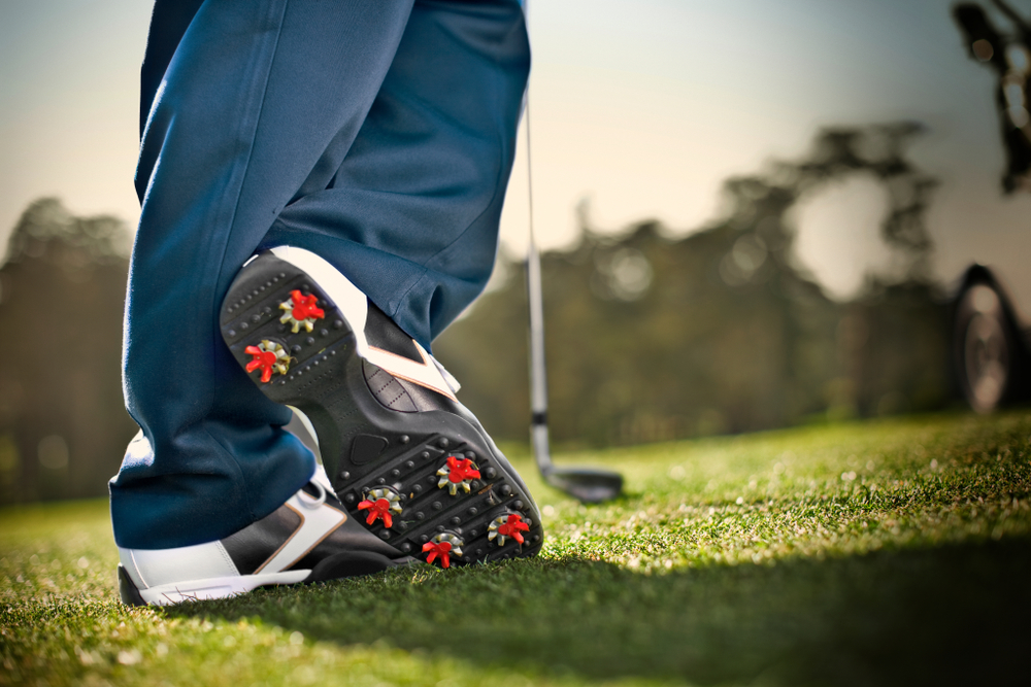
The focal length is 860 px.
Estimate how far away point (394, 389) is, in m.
0.543
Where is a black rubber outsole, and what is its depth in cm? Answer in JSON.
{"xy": [378, 428], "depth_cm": 53.2}
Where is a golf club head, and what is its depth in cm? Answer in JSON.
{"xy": [586, 483], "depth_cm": 92.8}
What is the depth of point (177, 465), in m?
0.549
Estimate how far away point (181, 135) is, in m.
0.542
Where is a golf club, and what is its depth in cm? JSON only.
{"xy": [538, 379], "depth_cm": 99.3}
